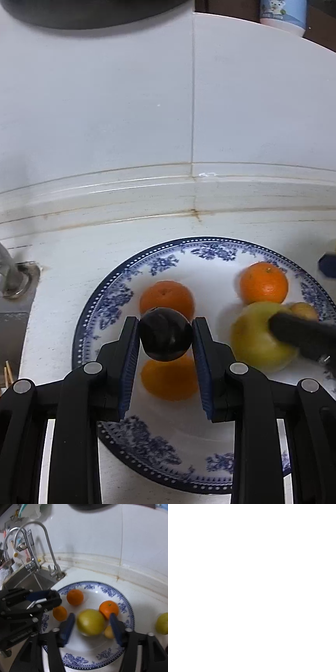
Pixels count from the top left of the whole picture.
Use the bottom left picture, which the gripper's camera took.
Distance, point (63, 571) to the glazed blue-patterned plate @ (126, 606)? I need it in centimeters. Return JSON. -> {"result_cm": 28.8}
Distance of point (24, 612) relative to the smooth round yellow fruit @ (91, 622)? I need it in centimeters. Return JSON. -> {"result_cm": 9.0}
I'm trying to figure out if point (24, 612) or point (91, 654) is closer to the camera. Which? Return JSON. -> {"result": "point (24, 612)"}
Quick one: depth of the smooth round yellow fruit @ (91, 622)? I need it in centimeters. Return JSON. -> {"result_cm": 9.8}
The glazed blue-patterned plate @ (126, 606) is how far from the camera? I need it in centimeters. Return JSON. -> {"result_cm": 15.5}
